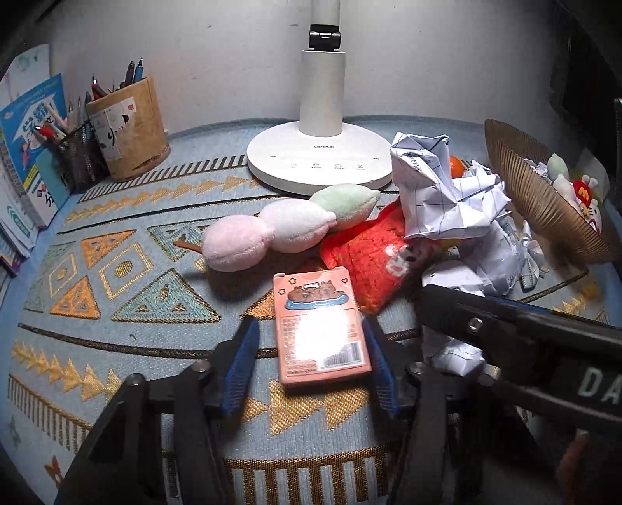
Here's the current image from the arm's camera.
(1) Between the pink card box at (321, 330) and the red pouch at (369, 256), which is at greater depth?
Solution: The red pouch
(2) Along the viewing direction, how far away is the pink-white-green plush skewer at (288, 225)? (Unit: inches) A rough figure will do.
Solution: 5 inches
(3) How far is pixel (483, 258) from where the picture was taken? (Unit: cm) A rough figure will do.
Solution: 12 centimeters
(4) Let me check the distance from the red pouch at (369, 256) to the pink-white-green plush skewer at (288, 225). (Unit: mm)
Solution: 47 millimeters
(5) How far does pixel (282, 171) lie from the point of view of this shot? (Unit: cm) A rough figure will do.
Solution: 19 centimeters
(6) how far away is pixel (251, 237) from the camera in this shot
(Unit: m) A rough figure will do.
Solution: 0.12 meters
